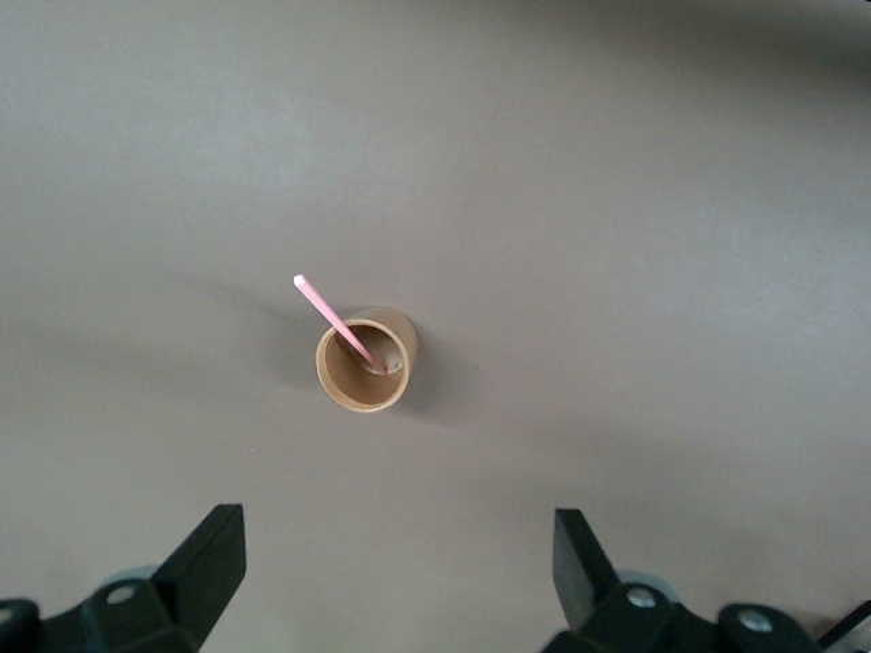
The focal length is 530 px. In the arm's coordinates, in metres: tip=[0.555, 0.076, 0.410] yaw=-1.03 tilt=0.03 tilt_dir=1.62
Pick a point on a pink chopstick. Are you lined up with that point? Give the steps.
Pink chopstick: at (334, 317)
Spot straight below the gripper: (437, 345)
Gap right in the image ≈ -0.078 m
Gap up in the image ≈ 0.043 m
Image right, in the arm's axes = (cos(yaw), sin(yaw)) = (cos(-1.03), sin(-1.03)) = (0.515, -0.857)
Image up, in the arm's axes = (-sin(yaw), cos(yaw)) = (0.857, 0.515)
Move = gap right · image right + gap up · image up = -0.078 · (0.515, -0.857) + 0.043 · (0.857, 0.515) = (-0.003, 0.089) m
Goal = tip + move = (0.555, 0.076) + (-0.003, 0.089) = (0.552, 0.165) m
Length of the move = √((-0.003)² + 0.089²) = 0.089 m
Lined up (within 0.02 m)? 0.089 ≥ 0.02, so no
